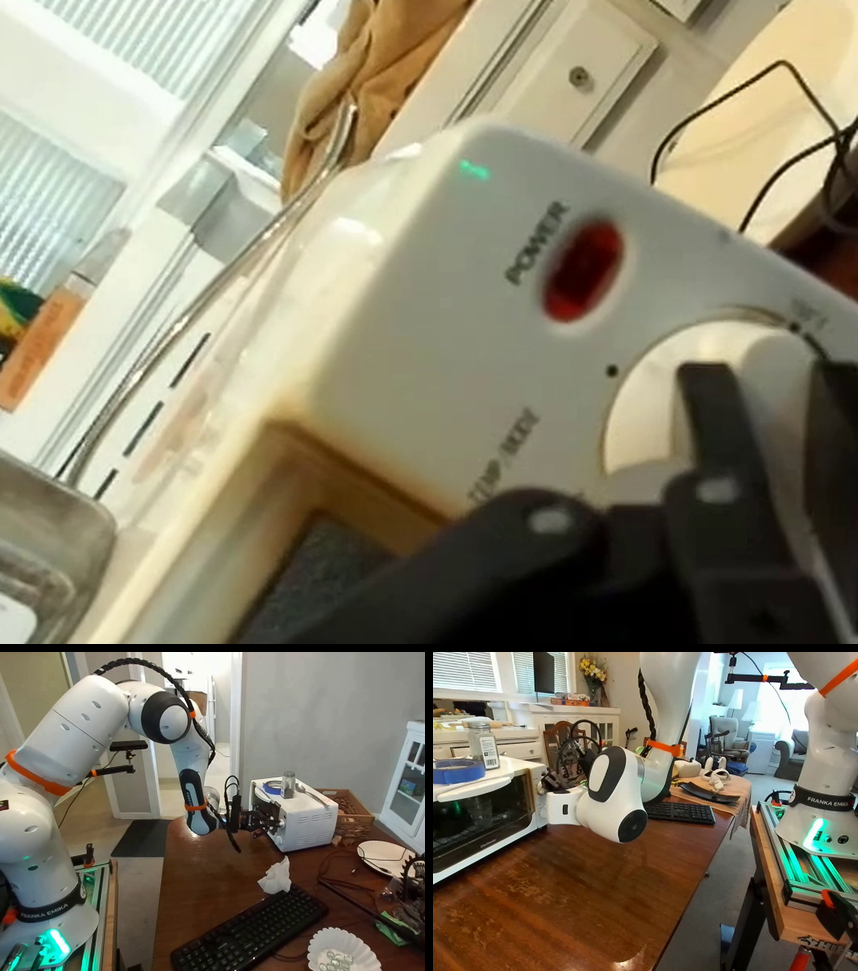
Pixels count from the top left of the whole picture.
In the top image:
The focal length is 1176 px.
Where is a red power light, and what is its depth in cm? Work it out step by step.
Location: (585, 270)
Opposite edges: (549, 317), (616, 226)
Size in the image = sqrt((616 - 549)^2 + (317 - 226)^2) = 113 px
Physical size: about 1.8 cm
Depth = focal length * physical size / size in the image = 1176 * 1.8 / 113 = 18.7 cm
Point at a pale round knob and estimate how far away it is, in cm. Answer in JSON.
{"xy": [646, 414], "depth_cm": 17.0}
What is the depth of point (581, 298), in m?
0.17
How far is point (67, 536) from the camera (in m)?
0.17
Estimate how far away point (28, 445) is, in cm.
171.9
